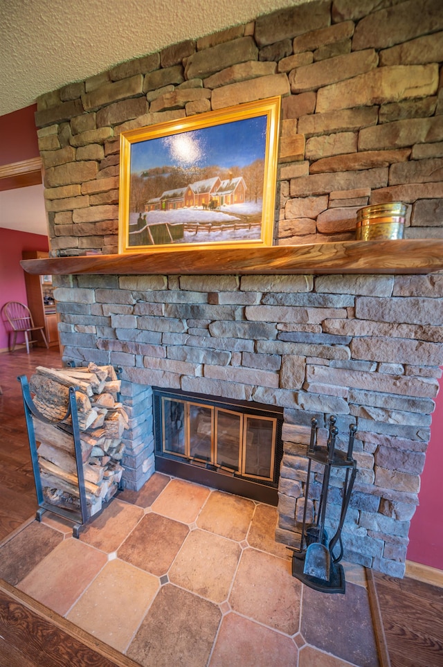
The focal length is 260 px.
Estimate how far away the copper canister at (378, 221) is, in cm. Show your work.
Edges: (356, 221), (405, 221)
Actual size ≈ 17.4 cm
Size in pixels = 405 − 356 = 49 px
Depth = focal length × actual size / size in pixels = 260 × 17.4 / 49 = 92.3 cm
